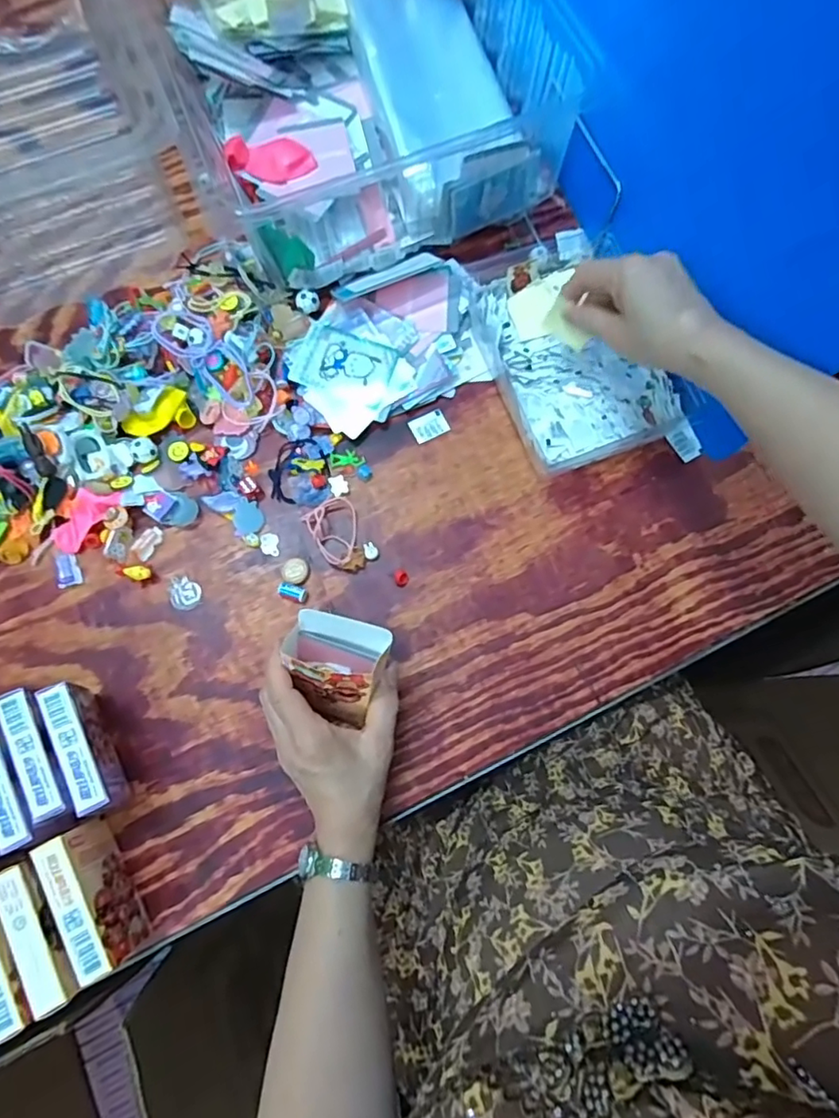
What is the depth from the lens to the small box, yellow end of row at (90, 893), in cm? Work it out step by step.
Edge pixels: (68, 831), (119, 965)
Actual span parallel to the image plane ≈ 10.0 cm
Span in the image = √((119 - 68)² + (965 - 831)²) = 143 px
Focal length ≈ 580 px
Distance from the camera = focal length · actual span / span in the image = 580 · 10.0 / 143 = 40.6 cm
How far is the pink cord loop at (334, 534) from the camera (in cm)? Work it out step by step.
Edge pixels: (322, 503), (358, 571)
Actual span parallel to the image plane ≈ 6.7 cm
Span in the image = √((358 - 322)² + (571 - 503)²) = 77 px
Distance from the camera = focal length · actual span / span in the image = 580 · 6.7 / 77 = 50.5 cm
